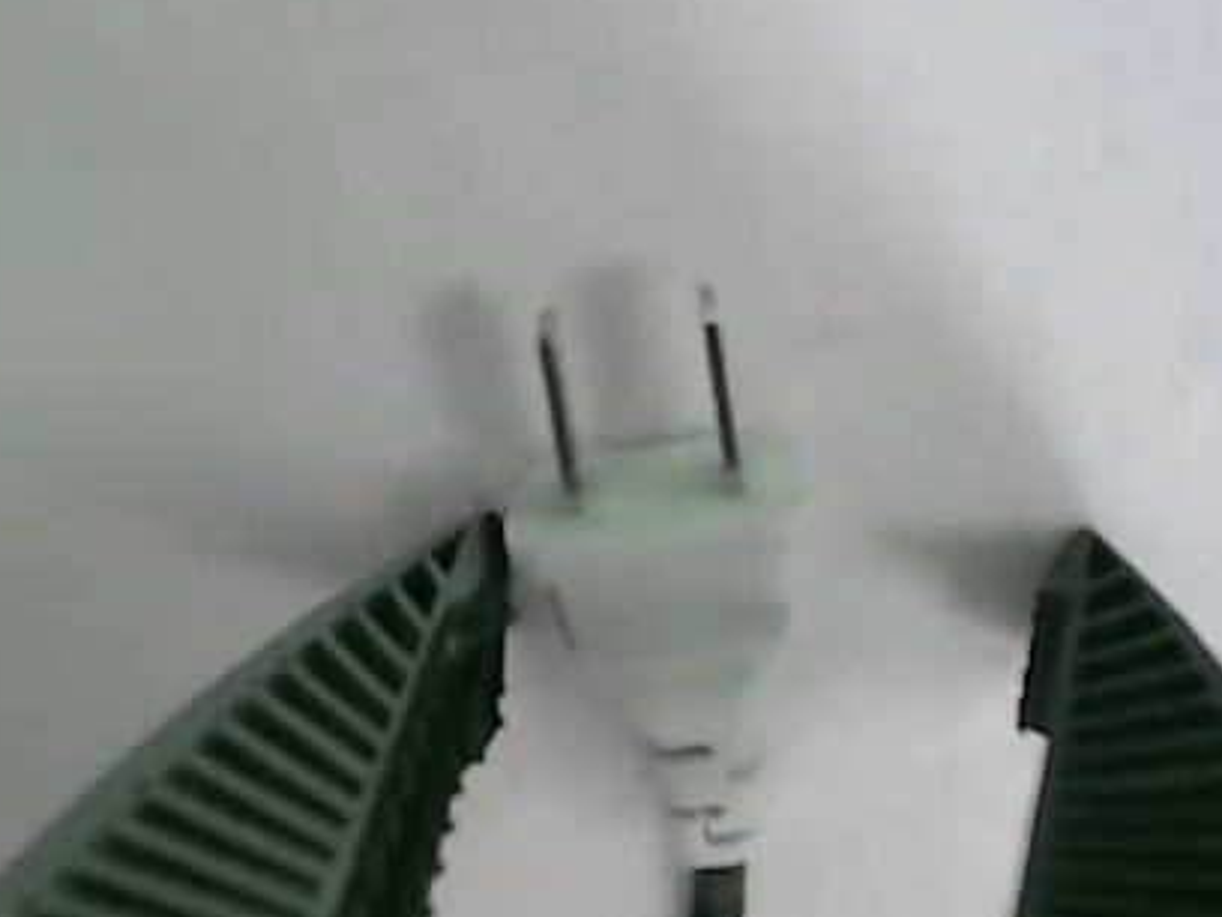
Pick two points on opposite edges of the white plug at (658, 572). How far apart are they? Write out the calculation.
Physical size ≈ 2.6 cm
Endpoints: (517, 555), (782, 588)
Size in the image = √((782 − 517)² + (588 − 555)²) = 267 px
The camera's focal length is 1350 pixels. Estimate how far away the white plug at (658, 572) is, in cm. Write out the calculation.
Distance = focal length × physical size ÷ size in the image = 1350 × 2.6 ÷ 267 = 13.1 cm
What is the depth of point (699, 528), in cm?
13.0
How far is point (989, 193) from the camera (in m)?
0.12
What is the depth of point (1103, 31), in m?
0.12
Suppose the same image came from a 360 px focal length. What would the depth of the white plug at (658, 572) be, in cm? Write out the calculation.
Distance = focal length × physical size ÷ size in the image = 360 × 2.6 ÷ 267 = 3.5 cm
